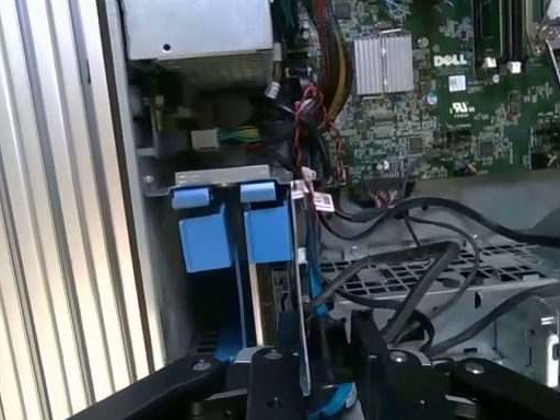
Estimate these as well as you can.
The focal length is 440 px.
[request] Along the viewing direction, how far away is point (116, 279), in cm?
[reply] 36.4
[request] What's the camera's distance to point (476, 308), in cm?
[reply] 28.2
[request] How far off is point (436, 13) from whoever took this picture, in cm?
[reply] 32.5
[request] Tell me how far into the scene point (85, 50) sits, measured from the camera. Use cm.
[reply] 33.6
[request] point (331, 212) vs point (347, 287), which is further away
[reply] point (331, 212)
